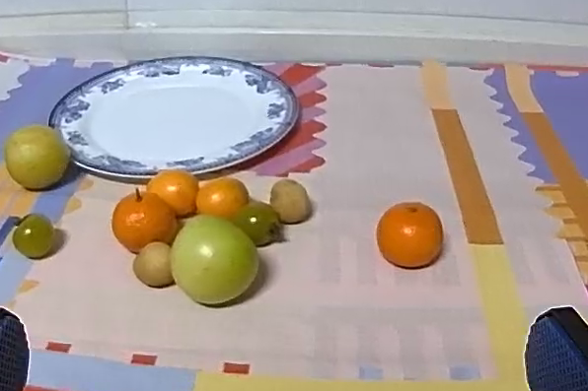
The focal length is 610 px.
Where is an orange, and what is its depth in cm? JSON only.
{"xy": [407, 232], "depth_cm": 35.1}
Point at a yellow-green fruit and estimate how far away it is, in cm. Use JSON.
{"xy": [35, 152], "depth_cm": 42.1}
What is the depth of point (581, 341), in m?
0.090
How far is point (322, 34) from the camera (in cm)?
60.3
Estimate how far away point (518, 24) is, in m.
0.591
